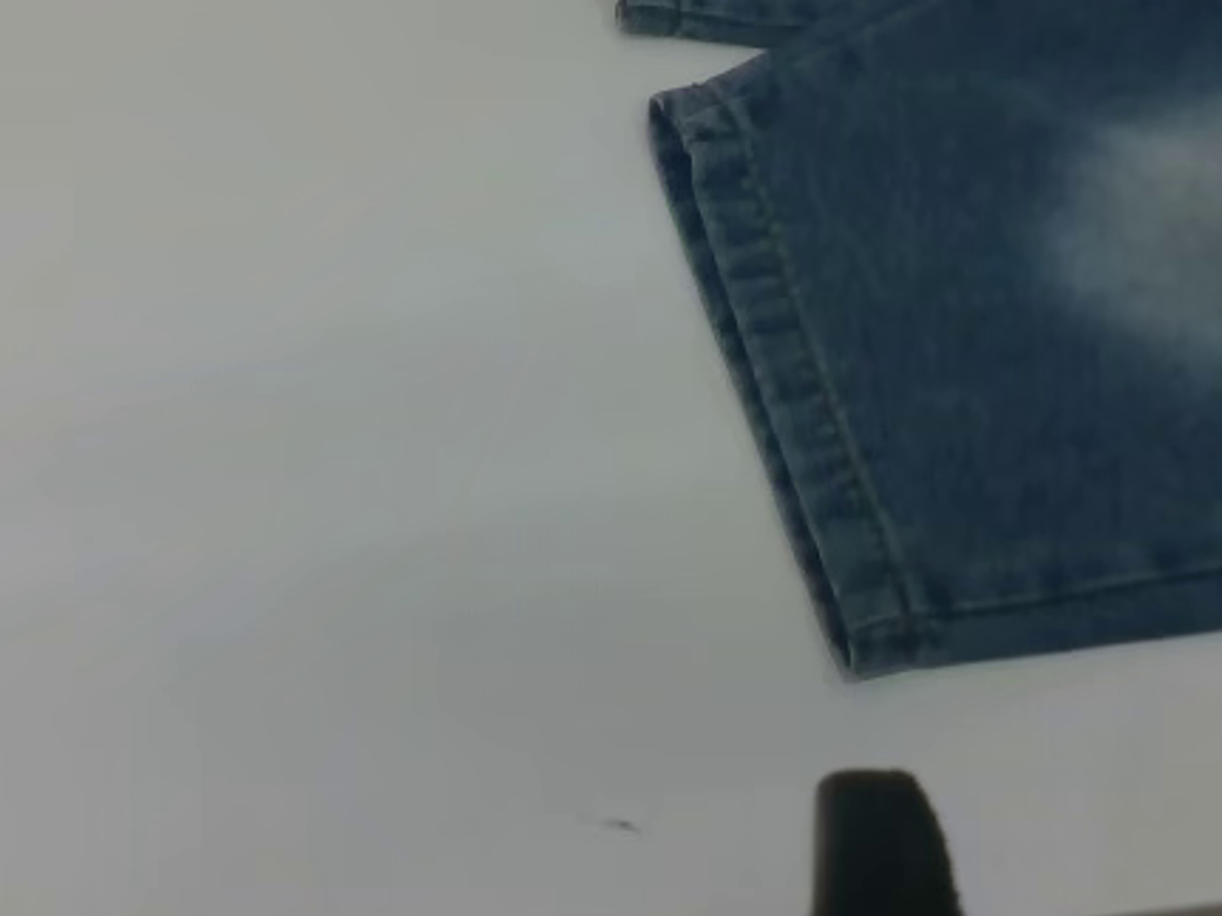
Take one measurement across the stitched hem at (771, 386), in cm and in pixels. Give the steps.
Real span ≈ 2.1 cm
Edge pixels: (740, 398), (817, 369)
Apparent span = √((817 - 740)² + (398 - 369)²) = 82 px
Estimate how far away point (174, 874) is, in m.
0.36
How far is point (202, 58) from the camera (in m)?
0.49
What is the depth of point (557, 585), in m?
0.40
